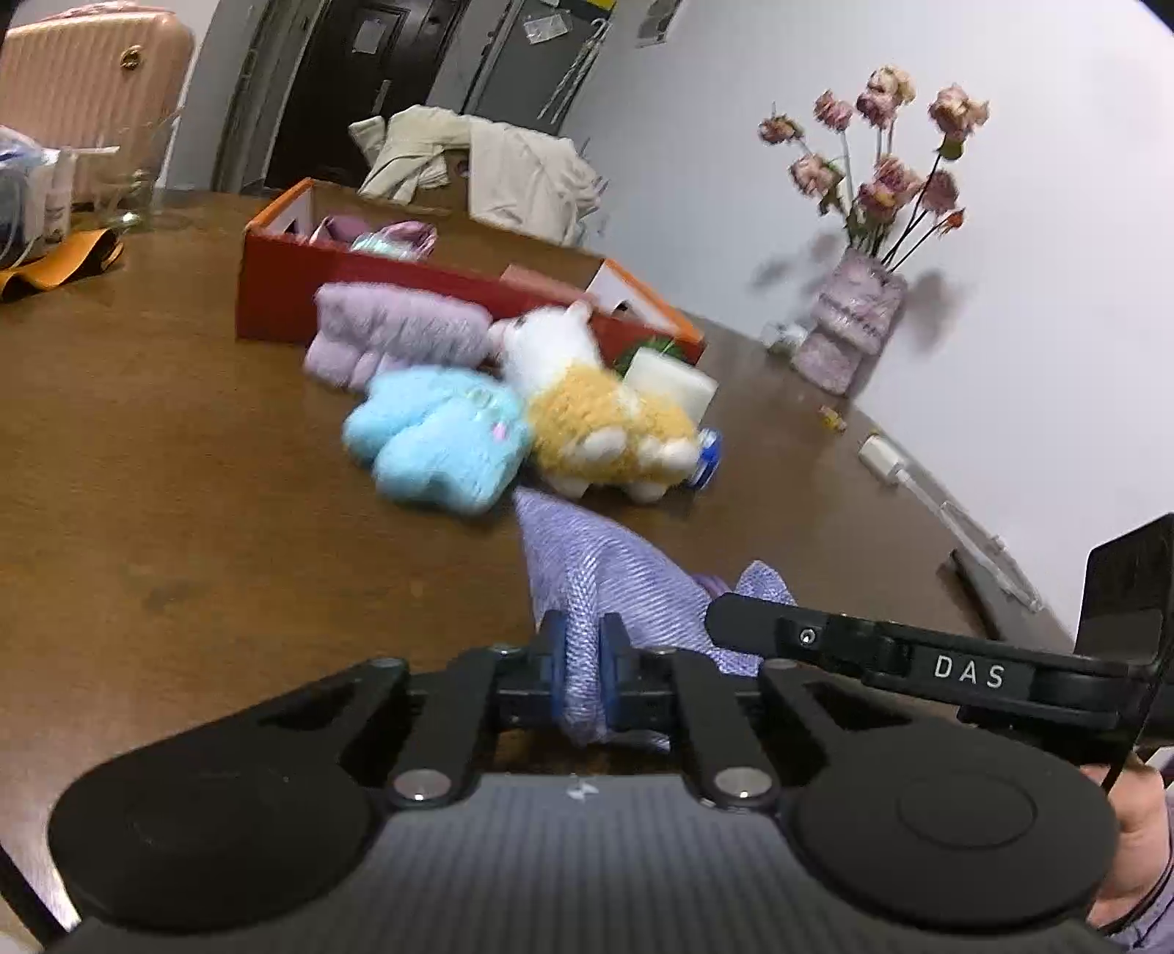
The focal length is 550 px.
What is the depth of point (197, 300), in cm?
29.7
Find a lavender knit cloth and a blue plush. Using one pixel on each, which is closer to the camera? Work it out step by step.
Lavender knit cloth: at (588, 568), depth ~ 16.5 cm
Blue plush: at (442, 435), depth ~ 23.0 cm
Depths: 16.5 < 23.0
Closer: lavender knit cloth
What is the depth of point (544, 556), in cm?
17.1
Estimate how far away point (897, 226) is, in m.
0.725
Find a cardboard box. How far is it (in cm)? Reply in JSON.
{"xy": [283, 269], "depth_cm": 26.2}
